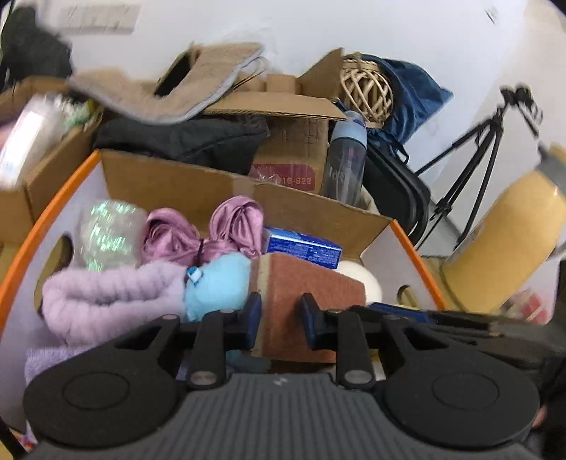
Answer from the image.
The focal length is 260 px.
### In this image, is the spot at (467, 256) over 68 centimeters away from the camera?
No

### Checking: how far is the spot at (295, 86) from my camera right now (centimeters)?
~56.1 centimeters

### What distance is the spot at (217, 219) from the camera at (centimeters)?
~21.4 centimeters

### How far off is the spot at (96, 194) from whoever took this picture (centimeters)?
~18.1 centimeters

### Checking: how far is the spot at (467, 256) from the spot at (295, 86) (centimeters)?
~51.5 centimeters

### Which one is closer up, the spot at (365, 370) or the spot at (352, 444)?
The spot at (352, 444)

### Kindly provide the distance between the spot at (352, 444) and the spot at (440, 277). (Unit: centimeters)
~42.5 centimeters

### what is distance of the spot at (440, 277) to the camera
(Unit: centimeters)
~37.8 centimeters

